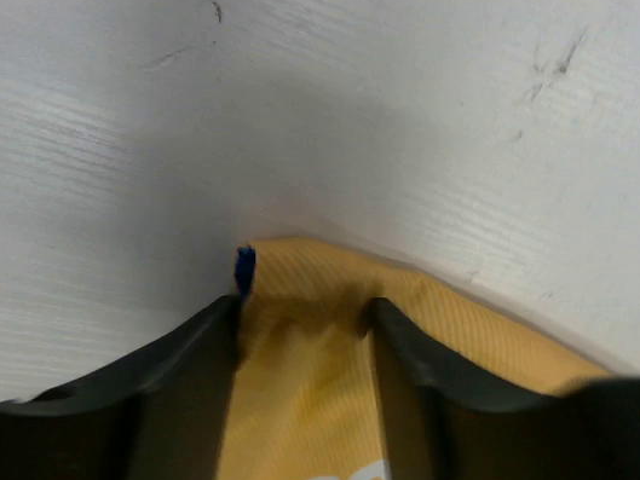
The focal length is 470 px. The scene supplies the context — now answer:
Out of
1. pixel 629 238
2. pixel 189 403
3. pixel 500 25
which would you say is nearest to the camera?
pixel 189 403

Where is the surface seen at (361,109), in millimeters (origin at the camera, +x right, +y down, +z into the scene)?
(11, -34, 125)

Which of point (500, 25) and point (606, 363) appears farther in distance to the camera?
point (606, 363)

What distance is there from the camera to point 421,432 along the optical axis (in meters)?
0.07

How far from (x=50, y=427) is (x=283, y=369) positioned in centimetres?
11.0

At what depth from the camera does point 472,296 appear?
16.6 cm

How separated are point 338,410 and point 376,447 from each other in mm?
29

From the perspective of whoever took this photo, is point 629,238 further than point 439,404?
Yes

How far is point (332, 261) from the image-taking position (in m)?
0.14

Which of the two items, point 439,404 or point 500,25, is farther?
point 500,25

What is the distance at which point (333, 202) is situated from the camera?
0.449 feet

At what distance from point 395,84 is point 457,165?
0.03 metres

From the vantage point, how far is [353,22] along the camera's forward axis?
11.4cm

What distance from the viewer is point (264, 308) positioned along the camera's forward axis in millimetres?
141

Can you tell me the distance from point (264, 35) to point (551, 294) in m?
0.14

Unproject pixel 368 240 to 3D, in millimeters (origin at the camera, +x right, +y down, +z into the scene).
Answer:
(15, 0, 145)

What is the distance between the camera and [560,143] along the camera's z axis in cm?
14.3

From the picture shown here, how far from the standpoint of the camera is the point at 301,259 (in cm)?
13.8

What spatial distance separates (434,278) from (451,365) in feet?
0.24

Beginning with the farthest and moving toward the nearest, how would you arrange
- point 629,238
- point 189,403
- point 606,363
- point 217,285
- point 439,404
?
point 606,363, point 629,238, point 217,285, point 189,403, point 439,404

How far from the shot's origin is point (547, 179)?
14.8 centimetres

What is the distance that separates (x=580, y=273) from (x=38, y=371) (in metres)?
0.19

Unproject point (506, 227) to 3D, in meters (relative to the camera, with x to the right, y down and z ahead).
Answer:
(0.061, -0.004, 0.154)
